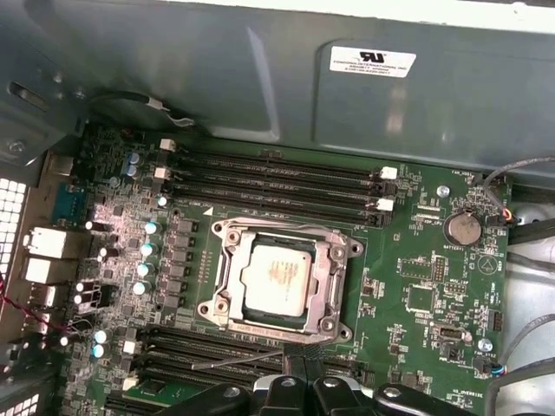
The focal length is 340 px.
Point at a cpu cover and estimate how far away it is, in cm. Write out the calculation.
Location: (336, 274)
Edge pixels: (217, 272), (343, 289)
Apparent size = √((343 - 217)² + (289 - 272)²) = 127 px
Actual size ≈ 8.3 cm
Depth = focal length · actual size / apparent size = 340 · 8.3 / 127 = 22.2 cm
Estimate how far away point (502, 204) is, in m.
0.21
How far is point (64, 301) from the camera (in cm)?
23.6
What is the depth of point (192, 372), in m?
0.22
